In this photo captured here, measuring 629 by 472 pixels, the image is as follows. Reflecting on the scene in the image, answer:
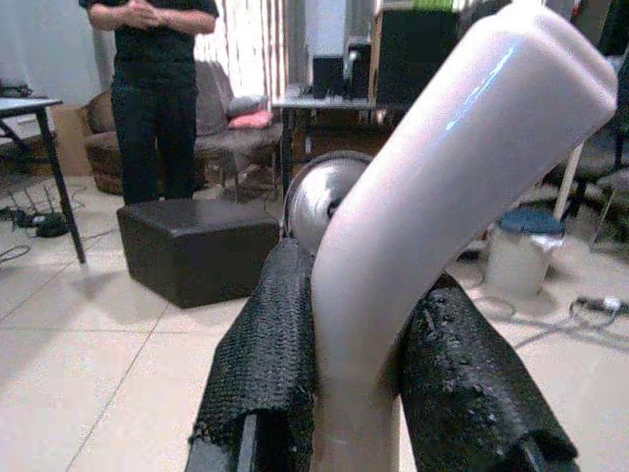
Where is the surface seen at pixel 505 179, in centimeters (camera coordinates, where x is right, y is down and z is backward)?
(3.1, -0.8, -6.3)

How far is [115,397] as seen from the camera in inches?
37.51

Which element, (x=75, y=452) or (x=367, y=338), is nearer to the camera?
(x=367, y=338)

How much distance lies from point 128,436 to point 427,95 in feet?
3.34

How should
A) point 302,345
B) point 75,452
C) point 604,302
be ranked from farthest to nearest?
point 604,302 → point 75,452 → point 302,345

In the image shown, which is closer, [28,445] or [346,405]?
[346,405]

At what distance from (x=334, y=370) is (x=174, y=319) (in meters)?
1.26

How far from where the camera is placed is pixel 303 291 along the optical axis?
3.01 inches

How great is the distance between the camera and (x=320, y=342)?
0.245ft

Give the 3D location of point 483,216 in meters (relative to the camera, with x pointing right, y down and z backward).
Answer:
(0.028, -0.002, -0.066)

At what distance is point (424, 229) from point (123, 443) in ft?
3.29

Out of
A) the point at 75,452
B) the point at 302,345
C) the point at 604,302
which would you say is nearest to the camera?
the point at 302,345

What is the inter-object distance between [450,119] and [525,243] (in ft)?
4.51

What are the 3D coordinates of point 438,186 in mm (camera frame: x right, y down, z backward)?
(20, -7, -62)

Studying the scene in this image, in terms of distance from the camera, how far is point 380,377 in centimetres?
7.3

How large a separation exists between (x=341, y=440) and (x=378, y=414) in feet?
0.03

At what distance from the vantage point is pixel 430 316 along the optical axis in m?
0.07

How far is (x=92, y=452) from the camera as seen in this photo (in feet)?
2.73

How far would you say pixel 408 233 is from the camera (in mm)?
65

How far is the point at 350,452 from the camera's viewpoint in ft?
0.27

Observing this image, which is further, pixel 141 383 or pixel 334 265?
pixel 141 383

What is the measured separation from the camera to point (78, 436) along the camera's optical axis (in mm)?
863
